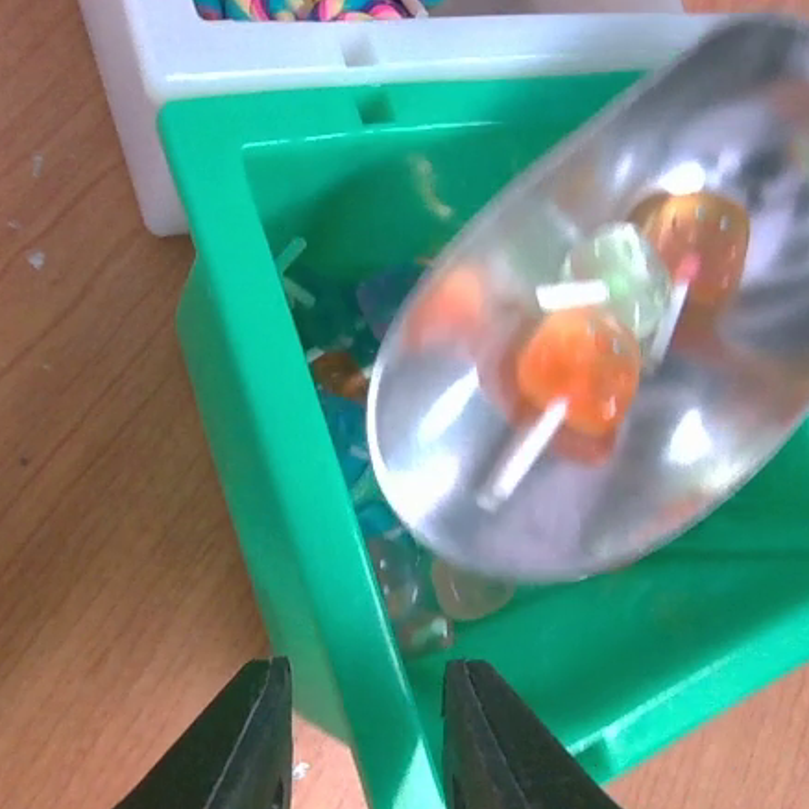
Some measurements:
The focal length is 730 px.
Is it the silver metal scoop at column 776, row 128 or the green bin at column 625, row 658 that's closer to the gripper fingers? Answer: The green bin
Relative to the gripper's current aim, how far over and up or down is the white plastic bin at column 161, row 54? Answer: Left: 3.2 centimetres; up: 7.9 centimetres
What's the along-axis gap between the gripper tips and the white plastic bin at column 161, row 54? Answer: 5.0 centimetres
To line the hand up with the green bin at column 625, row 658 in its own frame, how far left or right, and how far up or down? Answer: Right: 4.9 centimetres; down: 2.4 centimetres
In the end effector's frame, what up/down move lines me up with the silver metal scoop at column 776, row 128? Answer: Up: 6.9 centimetres
